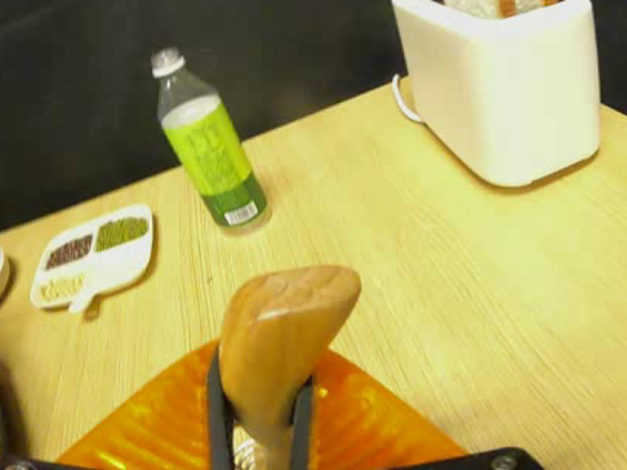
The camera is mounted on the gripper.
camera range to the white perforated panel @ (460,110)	white perforated panel not visible
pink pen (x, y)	can't see any pink pen
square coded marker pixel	square coded marker not visible
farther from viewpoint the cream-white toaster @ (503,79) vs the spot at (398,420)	the cream-white toaster @ (503,79)
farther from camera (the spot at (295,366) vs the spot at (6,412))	the spot at (6,412)
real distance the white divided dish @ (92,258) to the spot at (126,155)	23.2 centimeters
